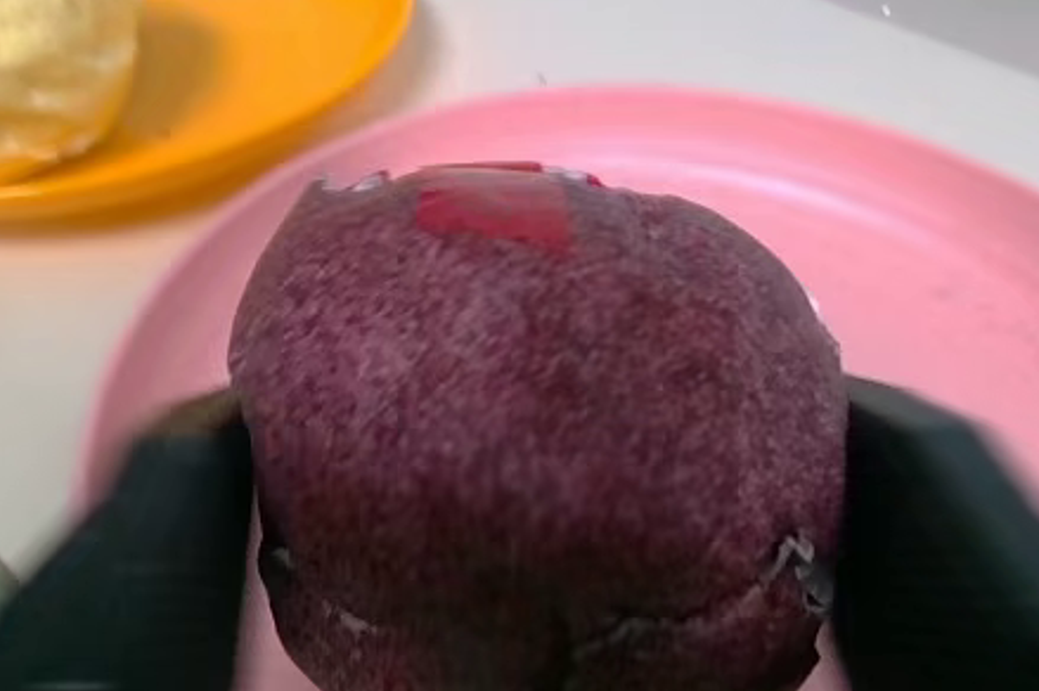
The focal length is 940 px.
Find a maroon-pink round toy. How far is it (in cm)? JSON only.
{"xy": [540, 469], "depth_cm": 7.0}
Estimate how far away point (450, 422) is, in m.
0.07
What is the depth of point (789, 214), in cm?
20.8
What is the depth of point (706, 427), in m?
0.07
